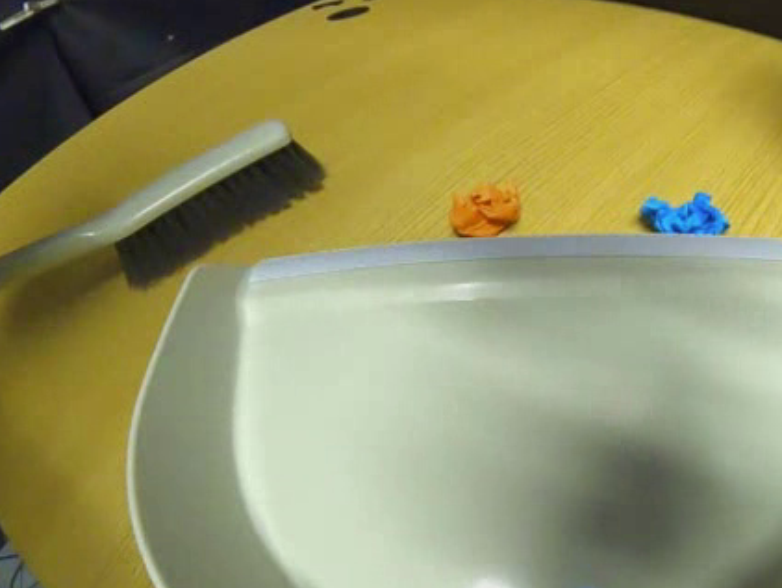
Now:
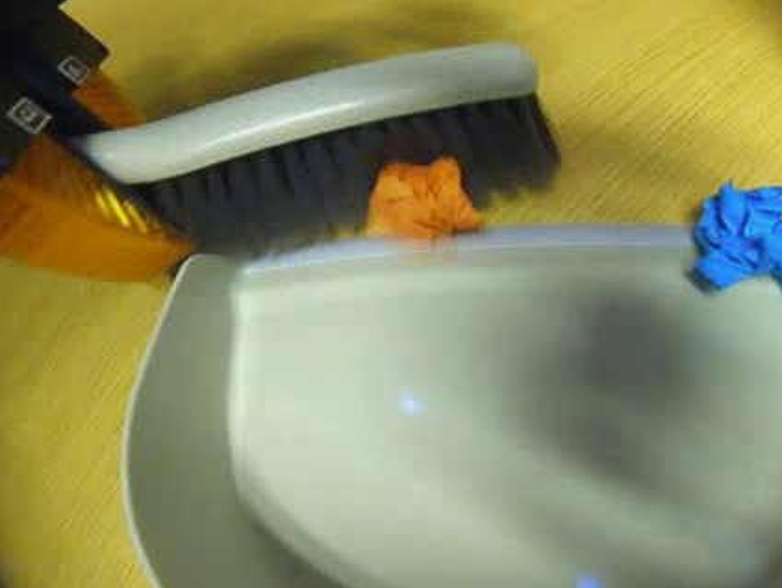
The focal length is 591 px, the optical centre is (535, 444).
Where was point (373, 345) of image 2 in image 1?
moved
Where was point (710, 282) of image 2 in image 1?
moved
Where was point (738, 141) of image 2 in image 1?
out of view
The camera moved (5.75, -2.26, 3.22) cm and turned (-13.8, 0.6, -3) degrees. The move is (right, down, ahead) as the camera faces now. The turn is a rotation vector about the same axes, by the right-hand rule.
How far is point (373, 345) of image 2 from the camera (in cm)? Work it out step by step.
In image 1: it moved, so can't triangulate
Depth ≈ 18.3 cm
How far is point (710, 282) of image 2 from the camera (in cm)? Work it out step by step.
In image 1: it moved, so can't triangulate
Depth ≈ 18.0 cm
